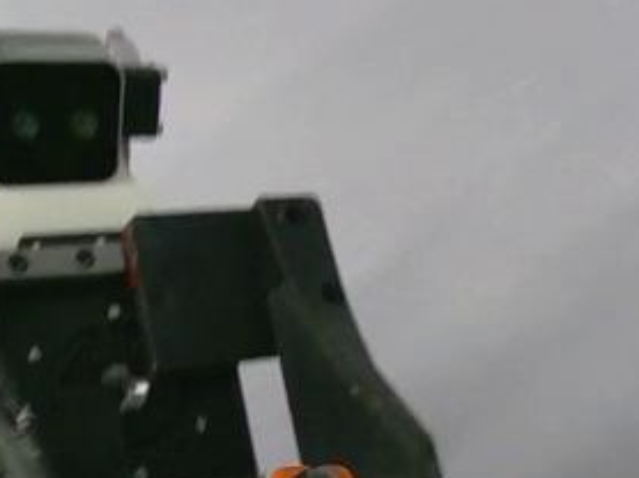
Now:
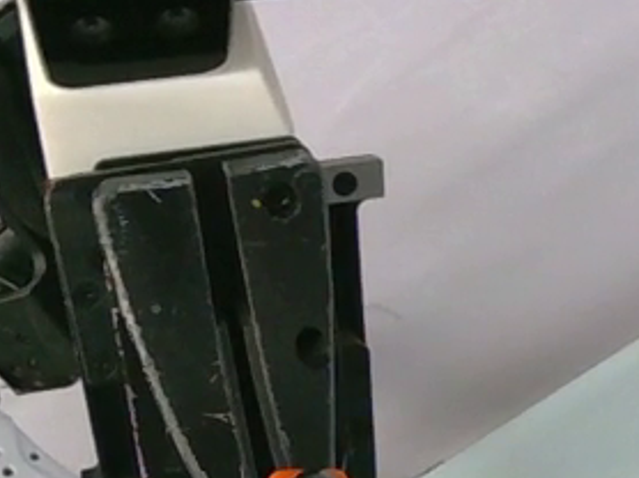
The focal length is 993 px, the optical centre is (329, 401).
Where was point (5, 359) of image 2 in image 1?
moved
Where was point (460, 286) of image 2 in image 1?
[457, 458]
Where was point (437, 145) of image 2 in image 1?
[425, 328]
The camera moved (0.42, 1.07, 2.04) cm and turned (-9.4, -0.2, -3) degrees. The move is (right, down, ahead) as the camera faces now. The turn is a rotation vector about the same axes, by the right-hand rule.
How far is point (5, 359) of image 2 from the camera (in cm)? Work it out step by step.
In image 1: it moved, so can't triangulate
Depth ≈ 36.7 cm
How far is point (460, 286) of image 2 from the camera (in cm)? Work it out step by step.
In image 1: (457, 458)
Lens distortion: small
With the camera's turn undone = (457, 458) rotated by (9.4, 0.2, 3) degrees = (462, 301)
Disparity in y = 301 - 286 = 15 px
Pixels from centre = 301 - 401 = -100 px
Depth = (focal length * move down - pixels from centre * move ahead) / disparity = (993 * 1.07 - (-100) * 2.04) / 15 = (1062.51 - (-204)) / 15 = 1266.51 / 15 = 84.4 cm
